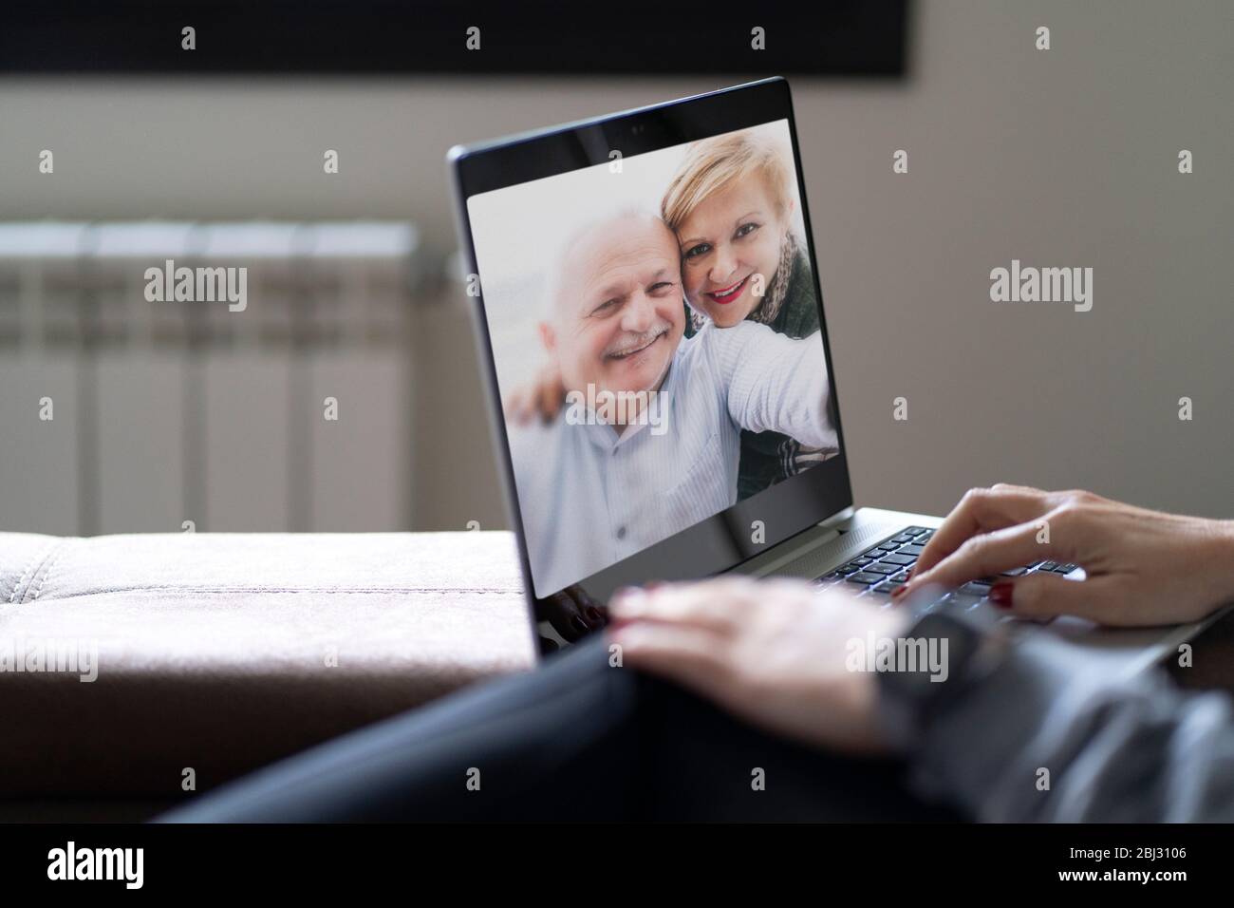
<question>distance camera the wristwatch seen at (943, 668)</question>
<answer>It's 77.3 cm away.</answer>
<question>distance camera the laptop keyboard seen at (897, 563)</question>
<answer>It's 115.7 cm away.</answer>
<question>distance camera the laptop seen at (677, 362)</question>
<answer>It's 107.3 cm away.</answer>
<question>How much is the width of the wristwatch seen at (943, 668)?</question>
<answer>3.3 cm</answer>
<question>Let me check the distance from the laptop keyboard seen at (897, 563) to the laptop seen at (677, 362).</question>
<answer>About 18.9 cm apart.</answer>
